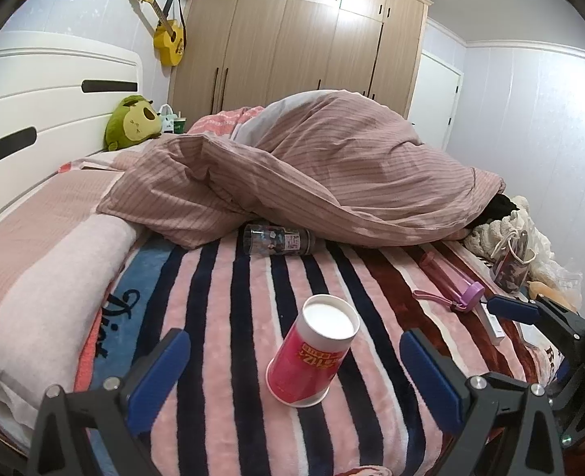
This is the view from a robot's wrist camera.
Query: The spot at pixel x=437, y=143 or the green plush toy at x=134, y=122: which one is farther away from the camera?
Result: My answer is the spot at pixel x=437, y=143.
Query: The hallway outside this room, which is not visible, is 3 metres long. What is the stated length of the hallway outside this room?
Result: The hallway is stated to be 3 metres long.
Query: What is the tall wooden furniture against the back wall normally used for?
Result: Storing clothes and other belongings.
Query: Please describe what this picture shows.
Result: The picture shows a bedroom in which a gripper with blue pads reaches toward a red container with a white lid standing on a striped bed, with bunched-up bedding behind it.
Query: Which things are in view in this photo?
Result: In view are a bed with striped bedding, a rumpled duvet, pillows, a red container, a clear container lying on its side, a green plush toy, a wooden wardrobe and a white door.
